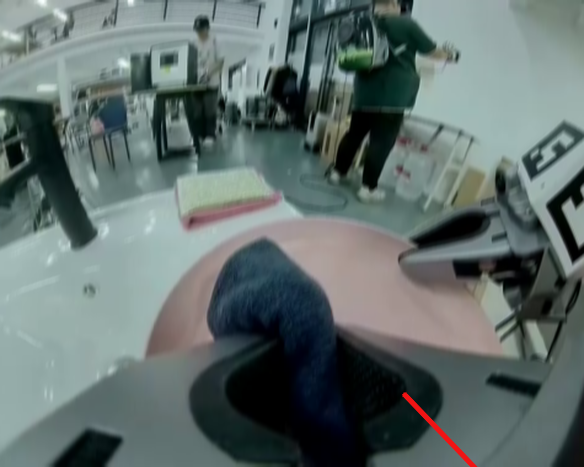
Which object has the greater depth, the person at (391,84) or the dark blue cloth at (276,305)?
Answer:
person
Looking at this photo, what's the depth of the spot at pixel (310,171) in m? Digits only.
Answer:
1.86
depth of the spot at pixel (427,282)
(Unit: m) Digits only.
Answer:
0.15
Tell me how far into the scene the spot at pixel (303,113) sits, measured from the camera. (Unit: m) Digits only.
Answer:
3.69
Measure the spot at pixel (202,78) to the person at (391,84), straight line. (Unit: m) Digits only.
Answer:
2.06
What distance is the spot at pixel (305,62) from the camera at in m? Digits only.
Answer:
3.09
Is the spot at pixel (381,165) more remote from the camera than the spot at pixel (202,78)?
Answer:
Nope.
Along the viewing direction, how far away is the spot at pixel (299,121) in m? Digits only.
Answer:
3.78
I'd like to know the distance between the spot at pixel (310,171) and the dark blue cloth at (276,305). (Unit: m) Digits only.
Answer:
1.91
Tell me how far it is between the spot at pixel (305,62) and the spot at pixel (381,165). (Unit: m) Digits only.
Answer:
3.58
